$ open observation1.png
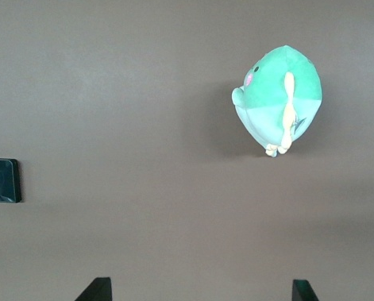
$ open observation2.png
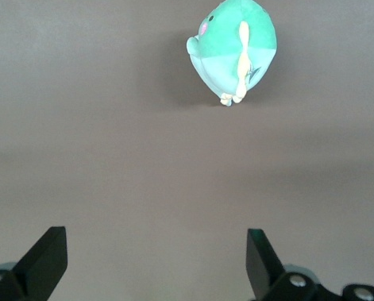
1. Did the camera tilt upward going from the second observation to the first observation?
yes
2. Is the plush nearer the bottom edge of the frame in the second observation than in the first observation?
no
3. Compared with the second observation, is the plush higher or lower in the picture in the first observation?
lower
